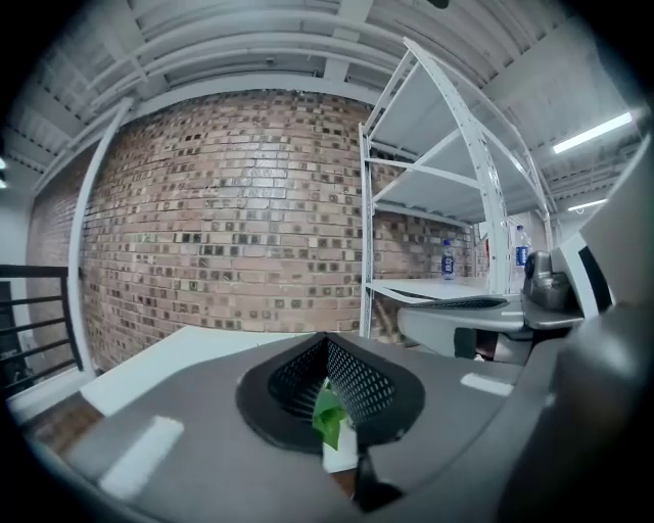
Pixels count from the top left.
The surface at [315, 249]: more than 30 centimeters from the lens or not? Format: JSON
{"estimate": true}
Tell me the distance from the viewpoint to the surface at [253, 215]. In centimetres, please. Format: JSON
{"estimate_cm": 68.9}
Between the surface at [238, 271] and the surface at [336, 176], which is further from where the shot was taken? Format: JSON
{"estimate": "surface at [336, 176]"}
